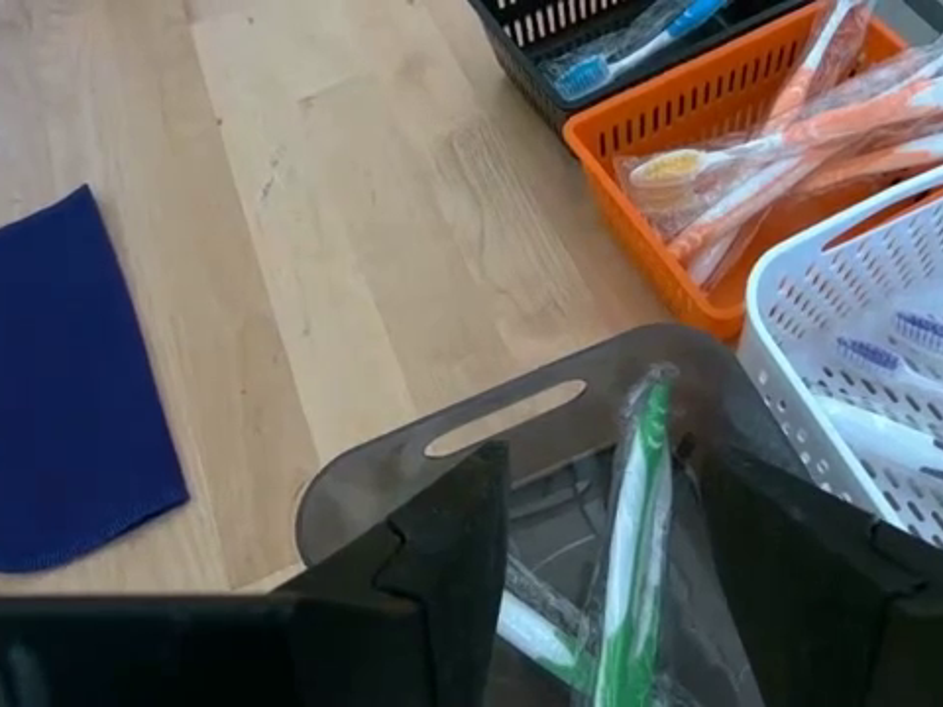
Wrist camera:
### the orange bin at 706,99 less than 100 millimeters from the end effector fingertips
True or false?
false

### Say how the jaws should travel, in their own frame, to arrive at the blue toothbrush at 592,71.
right by 15 millimeters; up by 78 millimeters; forward by 256 millimeters

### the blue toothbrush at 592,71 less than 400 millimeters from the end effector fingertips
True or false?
true

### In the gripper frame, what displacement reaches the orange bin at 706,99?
right by 65 millimeters; up by 64 millimeters; forward by 219 millimeters

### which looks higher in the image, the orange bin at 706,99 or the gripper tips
the orange bin at 706,99

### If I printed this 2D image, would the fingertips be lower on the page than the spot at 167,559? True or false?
false

